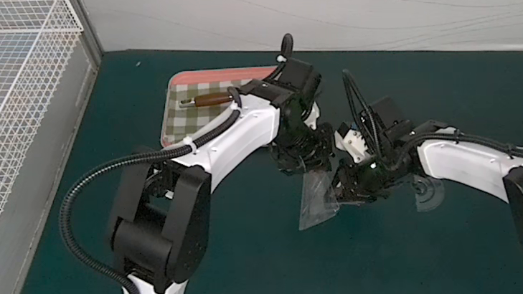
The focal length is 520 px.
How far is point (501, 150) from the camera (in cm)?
64.1
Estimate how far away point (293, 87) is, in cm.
79.3
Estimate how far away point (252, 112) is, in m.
0.67
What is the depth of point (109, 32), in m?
1.20
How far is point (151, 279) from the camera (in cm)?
56.7
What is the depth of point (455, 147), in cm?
69.5
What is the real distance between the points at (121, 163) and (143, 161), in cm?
3.8
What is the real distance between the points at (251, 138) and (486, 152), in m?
0.29
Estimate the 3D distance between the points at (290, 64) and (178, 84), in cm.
44.9
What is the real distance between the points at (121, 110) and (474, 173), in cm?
78.9
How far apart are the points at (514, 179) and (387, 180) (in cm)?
31.0
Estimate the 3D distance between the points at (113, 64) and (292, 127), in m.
0.66
